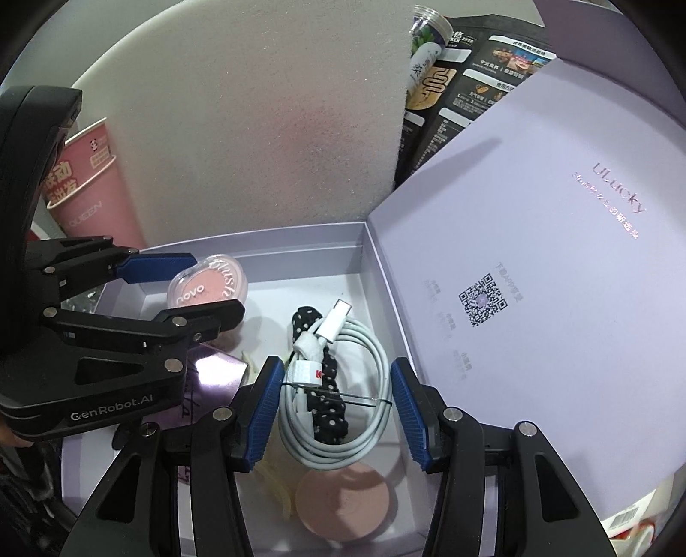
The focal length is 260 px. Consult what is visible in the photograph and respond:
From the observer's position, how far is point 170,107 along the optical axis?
0.129 m

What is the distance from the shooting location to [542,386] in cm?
7.2

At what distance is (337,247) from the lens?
0.213 m

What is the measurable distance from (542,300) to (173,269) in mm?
205

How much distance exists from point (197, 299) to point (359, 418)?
0.422ft

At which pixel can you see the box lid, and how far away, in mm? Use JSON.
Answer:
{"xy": [535, 266], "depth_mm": 89}

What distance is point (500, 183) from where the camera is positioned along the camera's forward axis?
0.112 m

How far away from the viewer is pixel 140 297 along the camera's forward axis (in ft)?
0.677

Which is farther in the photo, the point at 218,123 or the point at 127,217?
the point at 127,217

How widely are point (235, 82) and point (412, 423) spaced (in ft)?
0.669

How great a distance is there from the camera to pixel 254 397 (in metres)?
0.085

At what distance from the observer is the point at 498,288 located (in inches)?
3.97

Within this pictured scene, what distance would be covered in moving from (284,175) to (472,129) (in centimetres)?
13.7

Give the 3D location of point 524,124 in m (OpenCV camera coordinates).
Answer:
(0.112, -0.101, 0.104)

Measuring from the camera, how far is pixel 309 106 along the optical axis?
13.3 cm

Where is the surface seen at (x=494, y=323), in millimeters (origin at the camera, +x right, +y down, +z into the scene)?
(67, 13, 98)

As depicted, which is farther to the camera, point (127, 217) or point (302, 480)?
point (127, 217)

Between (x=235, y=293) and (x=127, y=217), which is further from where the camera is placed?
(x=127, y=217)

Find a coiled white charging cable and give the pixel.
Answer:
[343,385]
